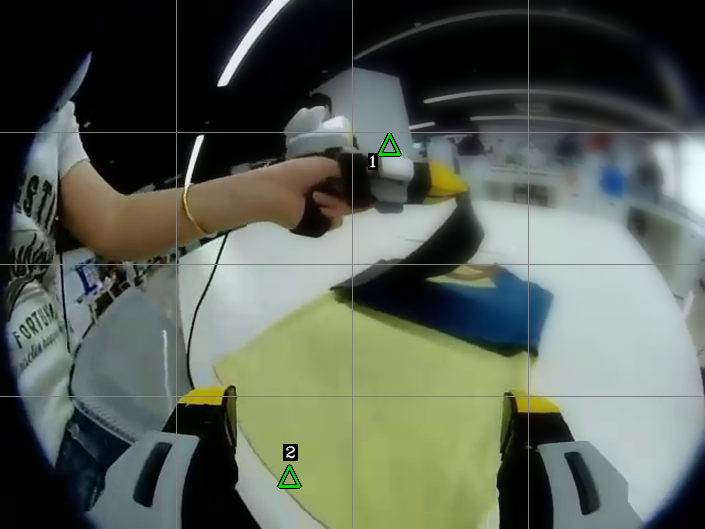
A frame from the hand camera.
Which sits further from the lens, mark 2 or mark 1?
mark 1
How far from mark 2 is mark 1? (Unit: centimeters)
342.1
